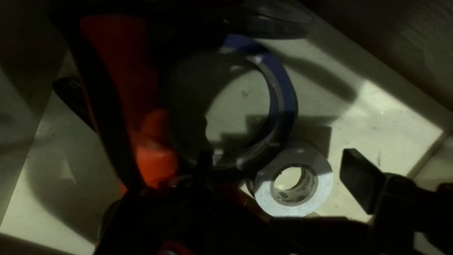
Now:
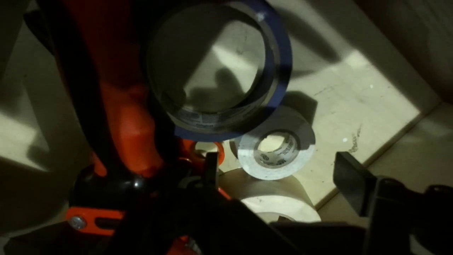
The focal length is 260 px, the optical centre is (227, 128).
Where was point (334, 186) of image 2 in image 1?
hidden
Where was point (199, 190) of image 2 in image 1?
on the gripper
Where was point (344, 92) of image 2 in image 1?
[355, 121]
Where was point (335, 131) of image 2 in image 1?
hidden
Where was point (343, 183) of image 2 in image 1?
on the gripper
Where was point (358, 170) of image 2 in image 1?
on the gripper
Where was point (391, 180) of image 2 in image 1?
on the gripper
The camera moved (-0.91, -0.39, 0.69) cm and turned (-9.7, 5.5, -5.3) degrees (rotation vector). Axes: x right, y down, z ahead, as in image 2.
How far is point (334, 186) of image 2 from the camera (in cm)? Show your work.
Match in image 1: hidden, so can't triangulate
Estimated depth ≈ 25.4 cm
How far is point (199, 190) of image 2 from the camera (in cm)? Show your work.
Match in image 1: it moves with the camera, so can't triangulate
Estimated depth ≈ 11.1 cm
